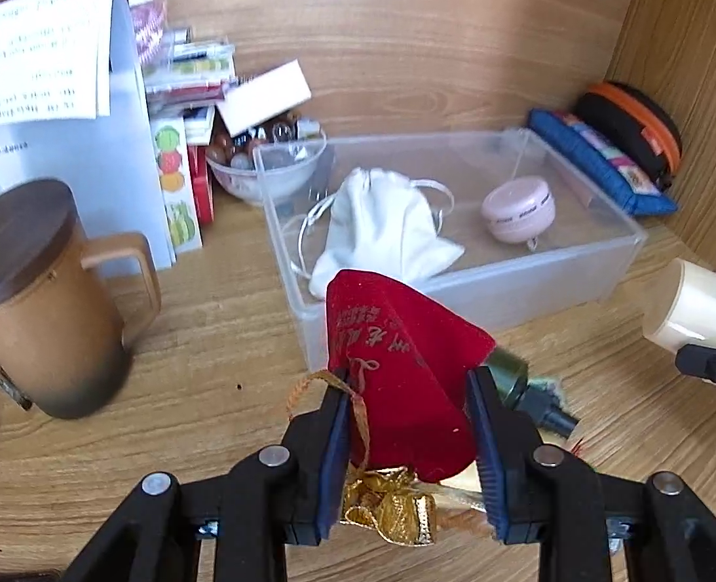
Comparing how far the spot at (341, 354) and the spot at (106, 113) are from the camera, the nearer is the spot at (341, 354).
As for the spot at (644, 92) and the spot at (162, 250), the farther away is the spot at (644, 92).
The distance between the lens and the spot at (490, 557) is 16.6 centimetres.
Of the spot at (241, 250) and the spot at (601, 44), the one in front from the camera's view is the spot at (241, 250).
